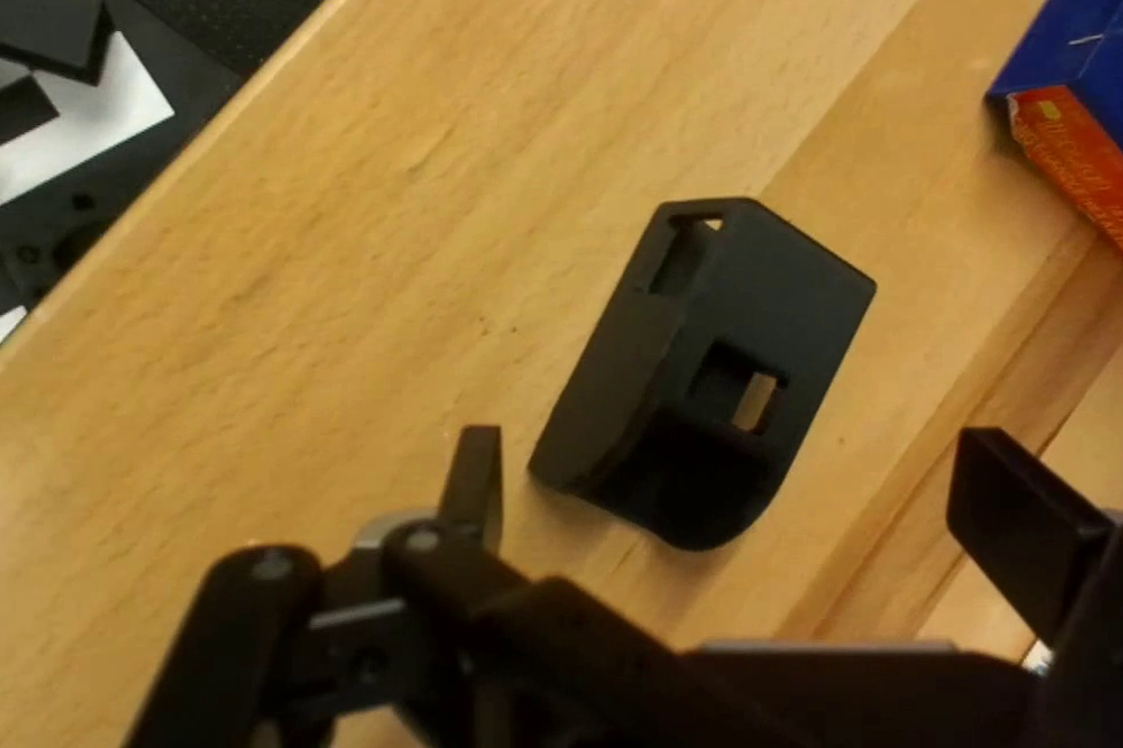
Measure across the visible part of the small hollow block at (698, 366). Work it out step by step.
True span ≈ 5.9 cm
Opposite edges: (601, 318), (809, 422)
Apparent span = sqrt((809 - 601)^2 + (422 - 318)^2) = 233 px
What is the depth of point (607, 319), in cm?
22.3
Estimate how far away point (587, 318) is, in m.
0.227
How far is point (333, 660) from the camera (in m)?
0.110
